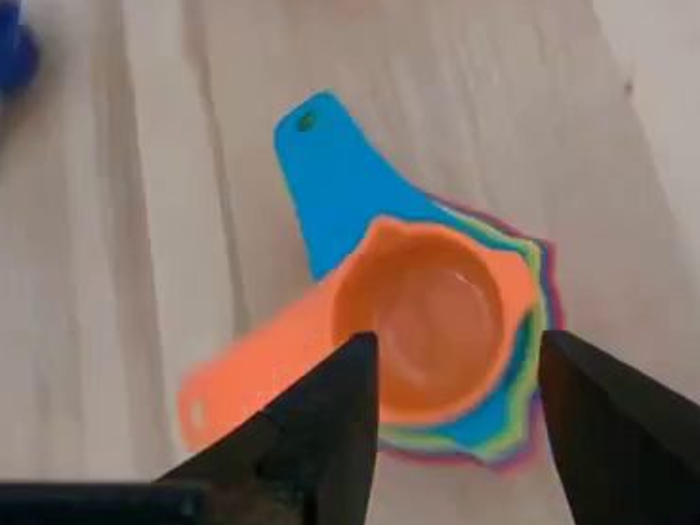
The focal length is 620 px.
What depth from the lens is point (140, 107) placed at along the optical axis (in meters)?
0.337

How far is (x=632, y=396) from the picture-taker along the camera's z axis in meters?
0.076

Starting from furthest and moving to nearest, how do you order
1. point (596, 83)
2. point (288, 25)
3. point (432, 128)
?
point (288, 25) → point (432, 128) → point (596, 83)

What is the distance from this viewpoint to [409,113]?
11.01 inches

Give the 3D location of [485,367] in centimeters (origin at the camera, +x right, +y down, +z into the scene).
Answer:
(4.1, 3.1, 18.3)

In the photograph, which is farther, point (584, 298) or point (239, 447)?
point (584, 298)

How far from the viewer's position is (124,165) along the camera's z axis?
0.333m

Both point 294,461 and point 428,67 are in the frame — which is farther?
point 428,67

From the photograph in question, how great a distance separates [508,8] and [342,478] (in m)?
0.255

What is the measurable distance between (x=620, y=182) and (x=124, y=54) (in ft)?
0.886

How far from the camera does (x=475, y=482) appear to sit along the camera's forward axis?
0.779 ft

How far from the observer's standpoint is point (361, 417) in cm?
8.3

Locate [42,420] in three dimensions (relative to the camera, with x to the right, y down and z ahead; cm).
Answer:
(-15.0, 7.8, 31.8)

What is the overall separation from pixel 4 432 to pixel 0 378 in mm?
27

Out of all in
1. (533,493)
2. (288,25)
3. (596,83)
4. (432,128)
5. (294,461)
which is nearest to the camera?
(294,461)

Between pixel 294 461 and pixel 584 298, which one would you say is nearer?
pixel 294 461

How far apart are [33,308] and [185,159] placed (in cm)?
11.3

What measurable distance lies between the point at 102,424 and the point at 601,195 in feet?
0.821

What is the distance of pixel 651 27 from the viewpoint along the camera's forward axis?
248mm

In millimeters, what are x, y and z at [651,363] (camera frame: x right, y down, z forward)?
(113, 38, 223)

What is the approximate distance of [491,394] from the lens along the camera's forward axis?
0.176 m

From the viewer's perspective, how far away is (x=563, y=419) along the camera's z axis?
0.091 metres

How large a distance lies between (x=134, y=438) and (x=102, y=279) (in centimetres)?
8.1
